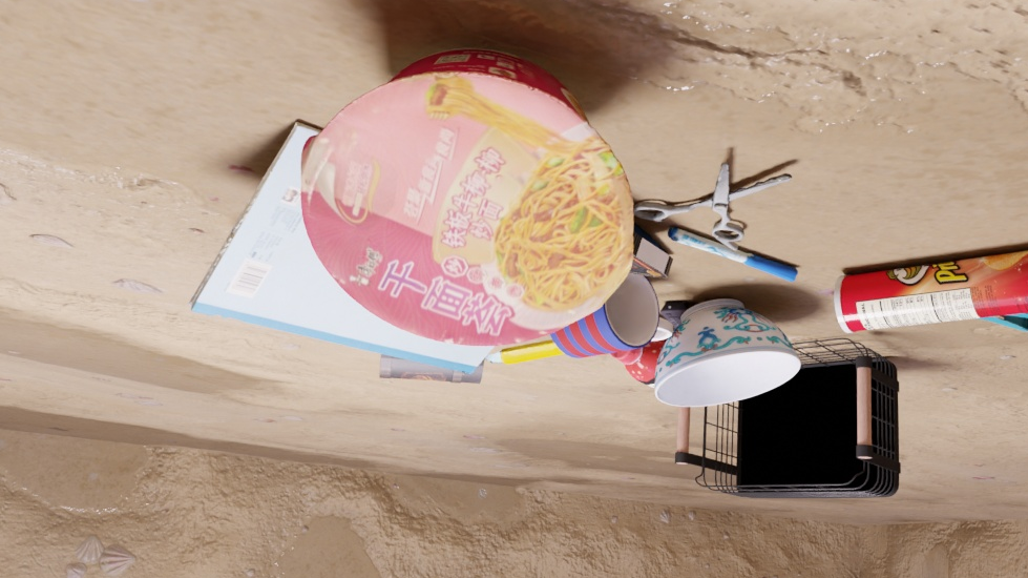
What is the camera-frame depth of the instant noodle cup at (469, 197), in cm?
54.8
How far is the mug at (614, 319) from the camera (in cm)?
90.2
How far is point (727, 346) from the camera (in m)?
0.915
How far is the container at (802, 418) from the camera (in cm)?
111.7
